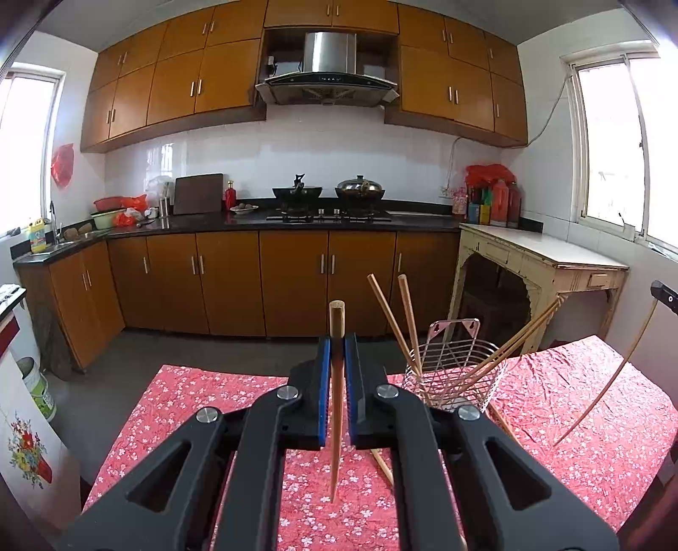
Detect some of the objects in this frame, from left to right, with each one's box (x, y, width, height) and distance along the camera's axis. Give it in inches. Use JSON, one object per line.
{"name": "red plastic bag", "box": [113, 212, 24, 15], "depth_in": 55.0}
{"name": "red plastic bag", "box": [122, 194, 26, 19], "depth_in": 60.8}
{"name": "brown cutting board", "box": [173, 174, 51, 41], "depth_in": 64.8}
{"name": "red sauce bottle", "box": [224, 181, 13, 30], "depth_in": 65.7}
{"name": "range hood", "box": [256, 32, 143, 75], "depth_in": 45.5}
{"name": "black gas stove", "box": [267, 206, 125, 18], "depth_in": 58.8}
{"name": "black wok", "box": [272, 175, 51, 29], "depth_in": 55.7}
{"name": "black wok", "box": [335, 175, 50, 34], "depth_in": 58.2}
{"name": "red plastic bag", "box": [465, 164, 52, 23], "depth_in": 67.4}

